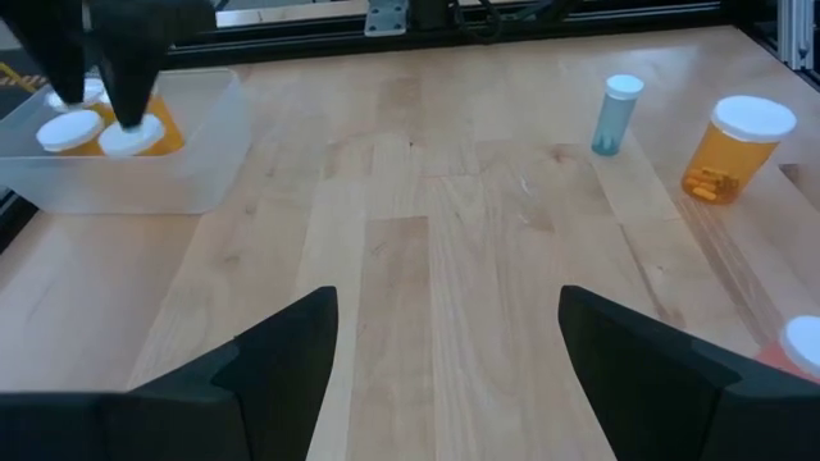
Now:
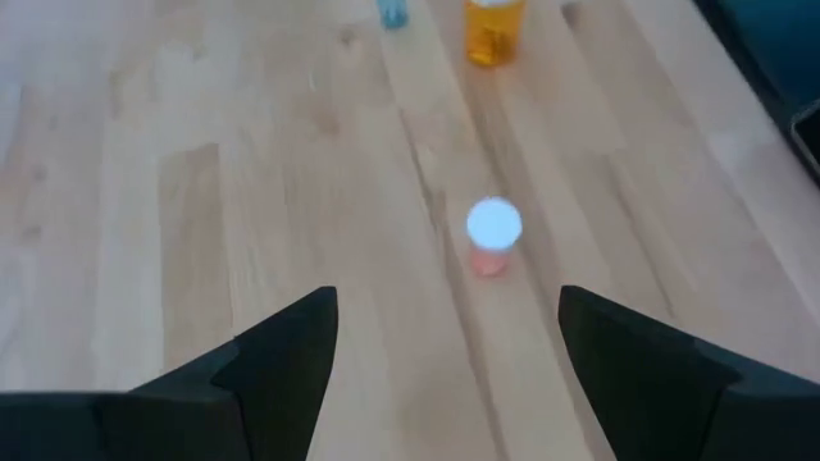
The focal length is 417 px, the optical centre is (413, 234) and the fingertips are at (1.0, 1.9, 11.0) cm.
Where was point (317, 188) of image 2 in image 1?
[532, 277]
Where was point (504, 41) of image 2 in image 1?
[728, 184]
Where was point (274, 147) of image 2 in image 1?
[486, 231]
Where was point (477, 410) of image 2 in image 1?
out of view
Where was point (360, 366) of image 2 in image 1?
out of view
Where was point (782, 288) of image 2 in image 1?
out of view
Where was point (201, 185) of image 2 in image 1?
[409, 249]
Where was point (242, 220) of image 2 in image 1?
[450, 290]
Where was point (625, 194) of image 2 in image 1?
out of view
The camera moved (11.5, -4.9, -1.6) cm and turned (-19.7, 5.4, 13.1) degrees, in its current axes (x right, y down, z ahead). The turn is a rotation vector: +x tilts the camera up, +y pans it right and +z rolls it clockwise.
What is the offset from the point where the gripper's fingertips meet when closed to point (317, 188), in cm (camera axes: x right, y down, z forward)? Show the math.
In image 1: (532, 277)
Lens distortion: small
Corrected for the turn = (532, 277) rotated by (19.7, -5.4, -13.1) degrees = (484, 109)
Parallax in x = 484 − 317 = 167 px
Pixels from centre = 484 − 413 = 71 px
Depth = (focal length × move right − pixels from centre × move ahead) / parallax = (417 × 11.5 − 71 × (-1.6)) / 167 = (4795.5 − (-113.6)) / 167 = 4909.1 / 167 = 29.4 cm
Right of the camera = (x − centre x) × depth / focal length = (317 − 413) × 29.4 / 417 = -6.8 cm
Down from the camera = (y − centre y) × depth / focal length = (188 − 234) × 29.4 / 417 = -3.2 cm
From the fingertips = (right, down, depth) − fingertips = (-6.8, -3.2, 29.4) − (1.0, 1.9, 11.0) = (-7.8, -5.1, 18.4) cm
Is that point where the fingertips would close? no
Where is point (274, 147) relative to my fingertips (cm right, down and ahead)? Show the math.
In image 1: (486, 231)
Lens distortion: small
Corrected for the turn = (486, 231) rotated by (19.7, -5.4, -13.1) degrees = (430, 70)
Parallax in x = 430 − 274 = 156 px
Pixels from centre = 430 − 413 = 17 px
Depth = (focal length × move right − pixels from centre × move ahead) / parallax = (417 × 11.5 − 17 × (-1.6)) / 156 = (4795.5 − (-27.2)) / 156 = 4822.7 / 156 = 30.9 cm
Right of the camera = (x − centre x) × depth / focal length = (274 − 413) × 30.9 / 417 = -10.3 cm
Down from the camera = (y − centre y) × depth / focal length = (147 − 234) × 30.9 / 417 = -6.4 cm
From the fingertips = (right, down, depth) − fingertips = (-10.3, -6.4, 30.9) − (1.0, 1.9, 11.0) = (-11.3, -8.3, 19.9) cm
Is that point where the fingertips would close? no
